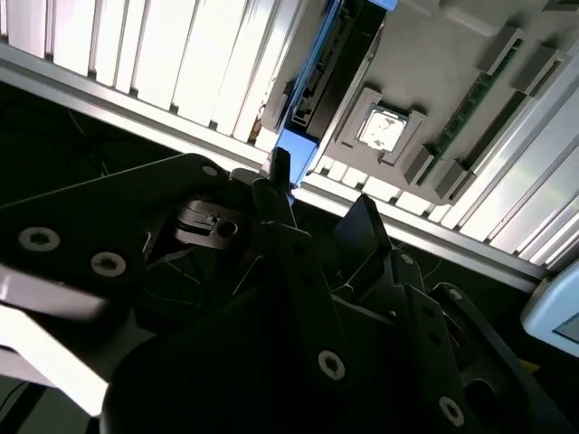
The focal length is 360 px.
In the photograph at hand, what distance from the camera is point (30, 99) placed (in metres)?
1.21

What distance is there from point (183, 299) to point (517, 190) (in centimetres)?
152.1

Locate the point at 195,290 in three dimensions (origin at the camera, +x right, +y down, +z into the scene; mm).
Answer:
(-415, 339, 1606)

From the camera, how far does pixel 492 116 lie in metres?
0.32

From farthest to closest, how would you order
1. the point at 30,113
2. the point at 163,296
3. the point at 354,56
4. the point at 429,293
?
the point at 163,296
the point at 30,113
the point at 354,56
the point at 429,293

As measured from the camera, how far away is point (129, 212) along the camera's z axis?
8.1 centimetres

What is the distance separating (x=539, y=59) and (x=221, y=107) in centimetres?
27.1

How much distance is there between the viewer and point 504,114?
30.9 centimetres

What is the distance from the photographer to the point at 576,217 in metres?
0.37

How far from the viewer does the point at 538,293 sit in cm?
40.1

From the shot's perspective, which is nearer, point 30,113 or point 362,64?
point 362,64

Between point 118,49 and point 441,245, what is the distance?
38.4 centimetres

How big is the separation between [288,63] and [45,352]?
29.6 centimetres

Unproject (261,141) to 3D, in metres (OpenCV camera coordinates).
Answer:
(-0.026, -0.073, 0.355)

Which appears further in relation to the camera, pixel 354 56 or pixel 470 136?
pixel 470 136

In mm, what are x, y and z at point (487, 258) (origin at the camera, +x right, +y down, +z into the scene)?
(232, 50, 414)

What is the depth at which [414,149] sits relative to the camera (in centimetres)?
33.6

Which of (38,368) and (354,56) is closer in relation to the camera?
(38,368)

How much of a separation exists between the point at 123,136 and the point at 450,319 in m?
1.34

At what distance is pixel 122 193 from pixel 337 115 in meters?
0.13

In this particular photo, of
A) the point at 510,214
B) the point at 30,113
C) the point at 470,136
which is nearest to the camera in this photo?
the point at 470,136

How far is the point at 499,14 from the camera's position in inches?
10.95

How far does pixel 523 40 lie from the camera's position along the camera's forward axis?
26.7 centimetres
